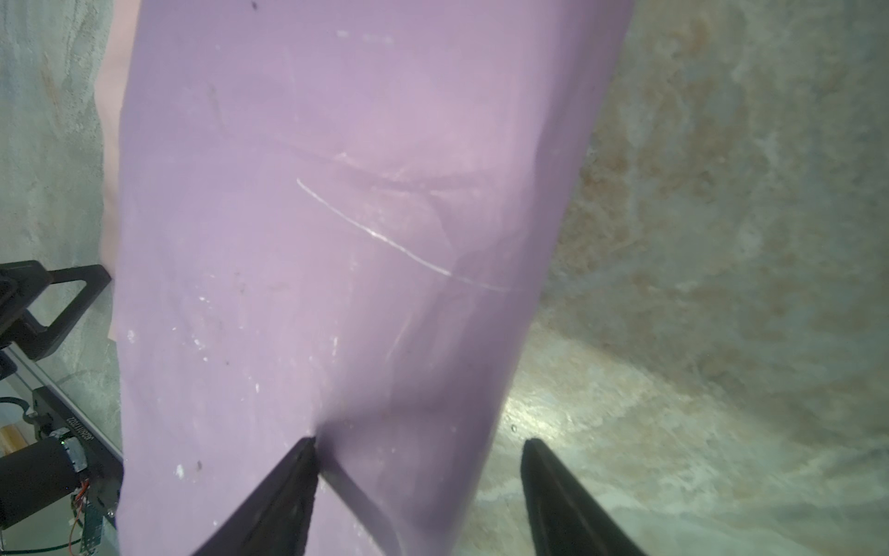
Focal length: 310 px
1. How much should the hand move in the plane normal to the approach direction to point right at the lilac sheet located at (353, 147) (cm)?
Go 1.3 centimetres to the left and 8.1 centimetres up.
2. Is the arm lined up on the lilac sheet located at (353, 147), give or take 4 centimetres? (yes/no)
no
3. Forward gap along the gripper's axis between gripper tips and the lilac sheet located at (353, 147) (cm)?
Something like 0.9 centimetres.
